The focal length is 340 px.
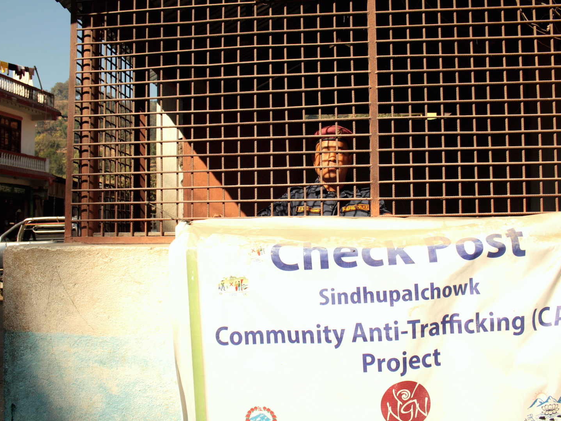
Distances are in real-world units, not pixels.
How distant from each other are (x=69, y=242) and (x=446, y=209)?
427 centimetres

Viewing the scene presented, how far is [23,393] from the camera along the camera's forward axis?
7.40 ft

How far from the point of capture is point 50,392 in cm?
222

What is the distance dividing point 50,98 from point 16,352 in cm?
2324

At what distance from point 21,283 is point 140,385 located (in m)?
1.08

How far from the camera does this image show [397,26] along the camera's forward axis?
7.19 ft

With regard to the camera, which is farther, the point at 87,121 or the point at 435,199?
the point at 87,121

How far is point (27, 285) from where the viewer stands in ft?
7.62

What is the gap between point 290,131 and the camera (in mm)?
5365

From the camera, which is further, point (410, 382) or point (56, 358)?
point (56, 358)

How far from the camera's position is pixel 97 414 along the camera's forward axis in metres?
2.19

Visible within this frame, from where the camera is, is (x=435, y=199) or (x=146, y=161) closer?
(x=435, y=199)

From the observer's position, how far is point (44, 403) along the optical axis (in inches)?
87.8

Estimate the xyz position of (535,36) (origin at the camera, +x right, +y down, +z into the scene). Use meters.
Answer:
(1.70, -1.16, 2.25)

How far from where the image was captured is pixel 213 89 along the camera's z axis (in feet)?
17.6

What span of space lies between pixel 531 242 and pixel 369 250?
2.67ft

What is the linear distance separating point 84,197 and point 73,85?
2.78 ft

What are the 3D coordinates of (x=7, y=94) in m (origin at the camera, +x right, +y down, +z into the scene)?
(-13.47, -5.72, 17.01)

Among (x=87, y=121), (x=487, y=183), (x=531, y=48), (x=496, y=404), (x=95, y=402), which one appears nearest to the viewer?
(x=496, y=404)

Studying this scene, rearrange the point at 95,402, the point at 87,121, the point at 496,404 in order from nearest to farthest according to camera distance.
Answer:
1. the point at 496,404
2. the point at 95,402
3. the point at 87,121

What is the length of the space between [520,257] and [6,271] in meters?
3.16

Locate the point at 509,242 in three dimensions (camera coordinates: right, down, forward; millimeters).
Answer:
(1141, 160, 1683)

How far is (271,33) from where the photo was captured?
2358 mm
